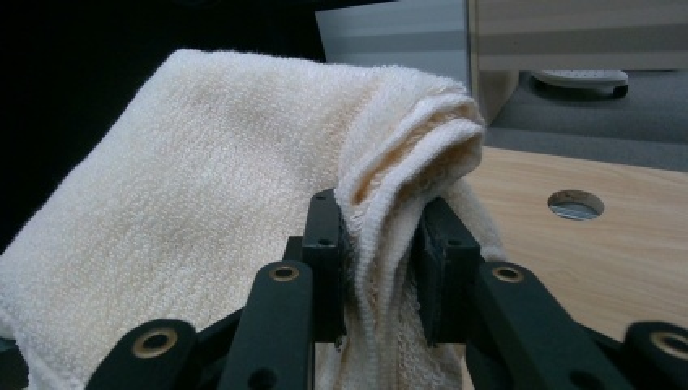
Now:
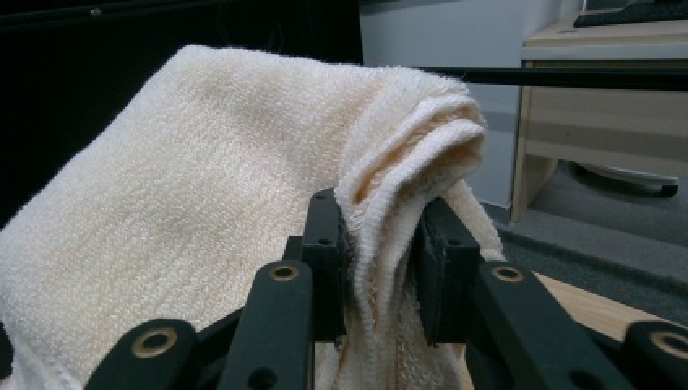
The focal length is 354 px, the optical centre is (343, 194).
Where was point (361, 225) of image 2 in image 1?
moved
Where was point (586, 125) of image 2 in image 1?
[531, 31]
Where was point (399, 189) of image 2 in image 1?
moved
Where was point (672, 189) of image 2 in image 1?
[623, 89]
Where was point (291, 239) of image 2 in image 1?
on the gripper
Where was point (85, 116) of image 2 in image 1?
[28, 80]
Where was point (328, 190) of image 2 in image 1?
moved
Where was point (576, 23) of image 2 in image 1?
out of view
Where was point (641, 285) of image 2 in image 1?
hidden
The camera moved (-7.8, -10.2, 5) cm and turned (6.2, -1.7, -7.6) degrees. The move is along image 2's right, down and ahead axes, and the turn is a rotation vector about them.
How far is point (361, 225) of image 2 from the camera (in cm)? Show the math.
In image 1: it moved, so can't triangulate
Depth ~ 8.9 cm
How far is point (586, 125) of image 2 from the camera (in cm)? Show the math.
In image 1: (531, 31)
Lens distortion: small
Without the rotation = (531, 31) rotated by (-6.2, 1.7, 7.6) degrees = (554, 99)
Disparity in x = 554 - 586 = -32 px
Pixels from centre = 554 - 343 = 211 px
Depth = (focal length * move right - pixels from centre * move ahead) / disparity = (354 * (-7.8) - 211 * 5) / (-32) = (-2761.2 - 1055) / (-32) = -3816.2 / (-32) = 119.3 cm
